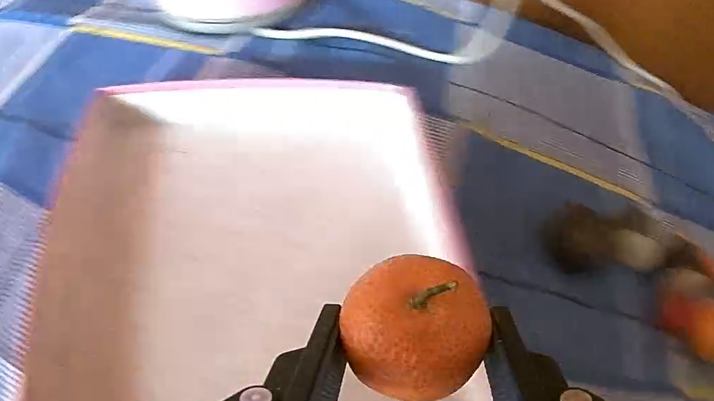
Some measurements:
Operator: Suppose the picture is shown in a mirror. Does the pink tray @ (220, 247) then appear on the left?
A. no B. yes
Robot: A
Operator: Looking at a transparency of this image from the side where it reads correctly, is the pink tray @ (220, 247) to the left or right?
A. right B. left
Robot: B
